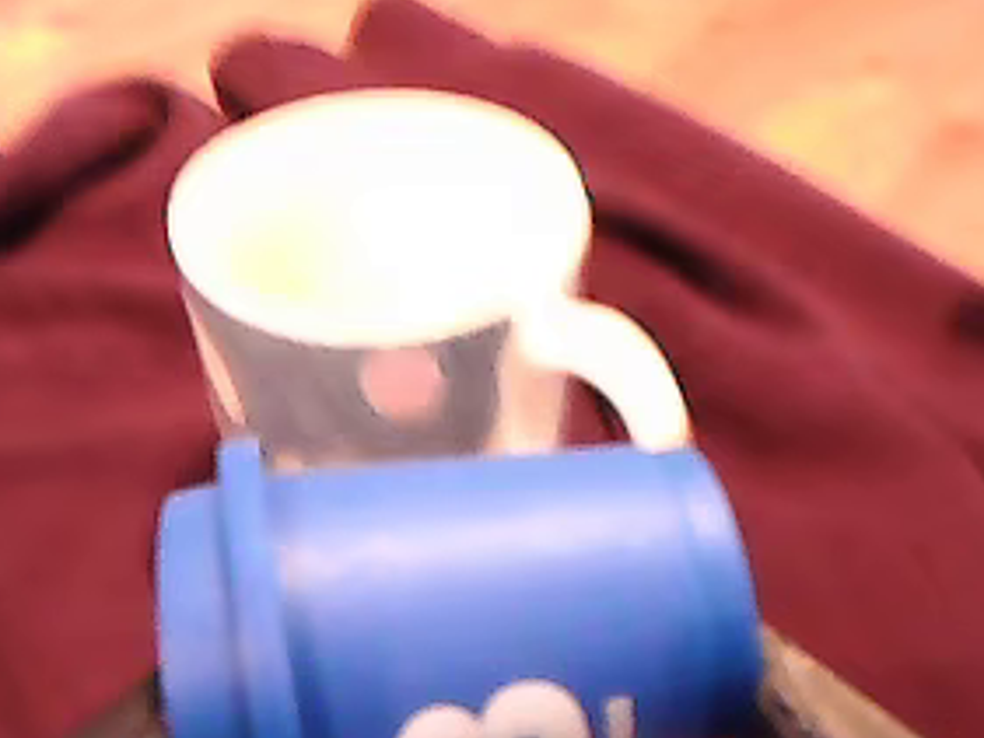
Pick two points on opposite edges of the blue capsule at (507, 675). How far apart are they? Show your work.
True span ≈ 4.5 cm
Endpoints: (159, 675), (761, 675)
Apparent span = 761 − 159 = 602 px
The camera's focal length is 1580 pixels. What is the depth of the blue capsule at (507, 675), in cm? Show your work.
Distance from the camera = focal length × true span ÷ apparent span = 1580 × 4.5 ÷ 602 = 11.8 cm
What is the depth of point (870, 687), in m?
0.286
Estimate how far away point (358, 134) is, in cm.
34.5
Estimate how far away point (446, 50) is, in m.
0.495
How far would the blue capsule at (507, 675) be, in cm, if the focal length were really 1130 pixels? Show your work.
Distance from the camera = focal length × true span ÷ apparent span = 1130 × 4.5 ÷ 602 = 8.4 cm
